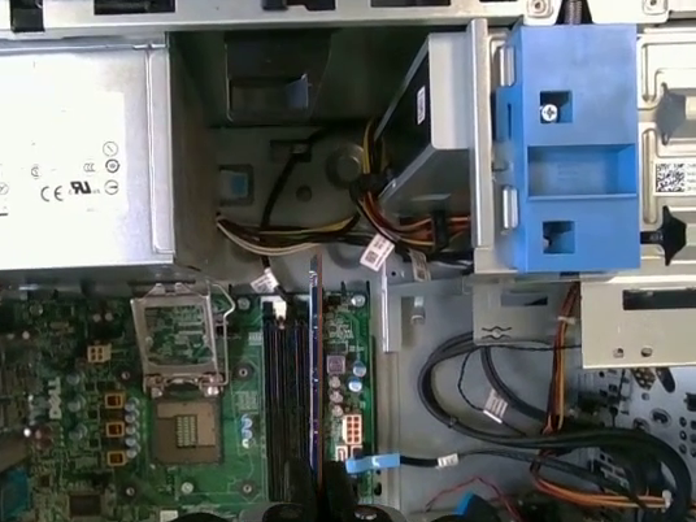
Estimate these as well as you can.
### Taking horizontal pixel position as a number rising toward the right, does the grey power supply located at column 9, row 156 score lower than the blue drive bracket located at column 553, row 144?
Yes

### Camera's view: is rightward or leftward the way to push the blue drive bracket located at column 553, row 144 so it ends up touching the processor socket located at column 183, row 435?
Leftward

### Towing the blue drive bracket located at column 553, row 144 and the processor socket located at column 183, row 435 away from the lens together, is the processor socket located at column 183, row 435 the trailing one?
No

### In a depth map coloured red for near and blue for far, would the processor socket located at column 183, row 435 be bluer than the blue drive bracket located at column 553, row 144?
Yes

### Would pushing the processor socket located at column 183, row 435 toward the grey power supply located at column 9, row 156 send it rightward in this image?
No

